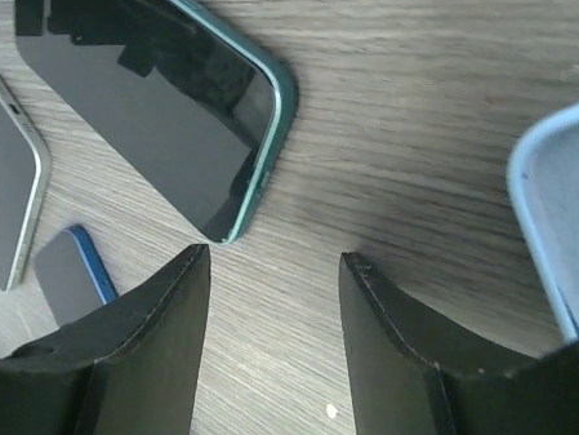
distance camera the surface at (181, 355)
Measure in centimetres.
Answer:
10.8 cm, roughly.
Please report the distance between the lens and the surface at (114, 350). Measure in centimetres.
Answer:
7.5 cm, roughly.
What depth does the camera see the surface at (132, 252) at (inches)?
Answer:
Roughly 9.2 in.
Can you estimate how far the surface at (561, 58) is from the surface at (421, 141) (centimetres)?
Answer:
roughly 3.6 cm
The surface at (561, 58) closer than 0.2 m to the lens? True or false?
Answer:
True.
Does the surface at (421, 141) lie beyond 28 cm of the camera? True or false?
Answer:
False.
